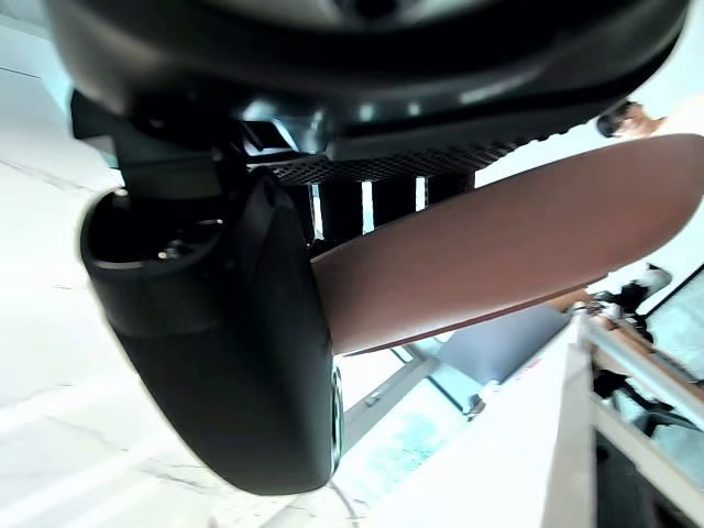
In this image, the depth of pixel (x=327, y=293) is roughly 83 mm.
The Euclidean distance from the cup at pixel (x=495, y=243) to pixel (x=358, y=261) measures 34 mm.
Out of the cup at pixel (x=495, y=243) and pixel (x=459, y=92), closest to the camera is pixel (x=459, y=92).
